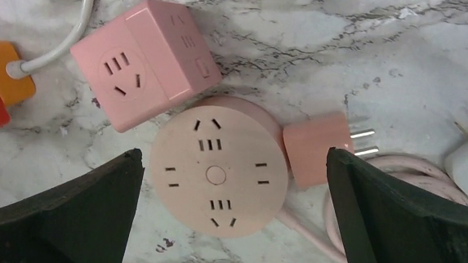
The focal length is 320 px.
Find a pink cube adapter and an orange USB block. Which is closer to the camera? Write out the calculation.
Pink cube adapter: at (147, 61), depth ≈ 17.8 cm
Orange USB block: at (13, 91), depth ≈ 25.0 cm
Compare the depths: 17.8 < 25.0
Closer to the camera: pink cube adapter
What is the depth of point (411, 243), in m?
0.074
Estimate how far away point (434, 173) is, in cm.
21.8
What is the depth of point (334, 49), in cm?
21.4
